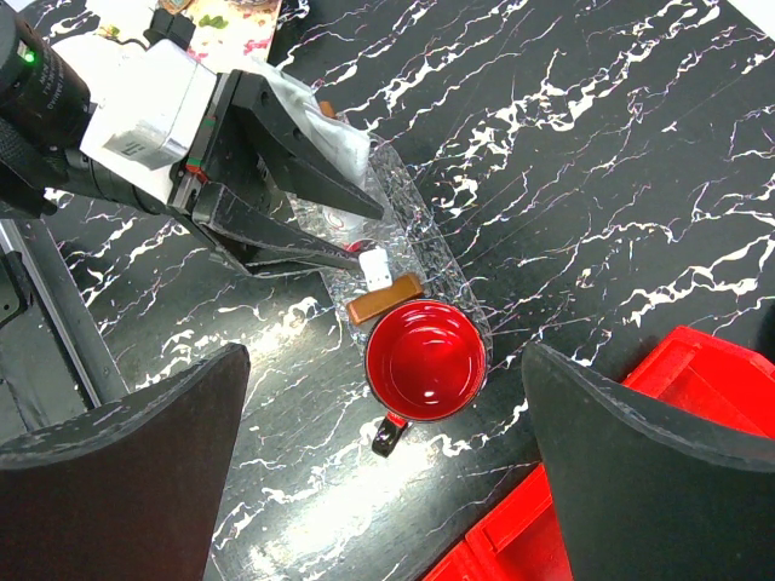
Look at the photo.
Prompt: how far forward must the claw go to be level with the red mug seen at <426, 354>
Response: 125 millimetres.

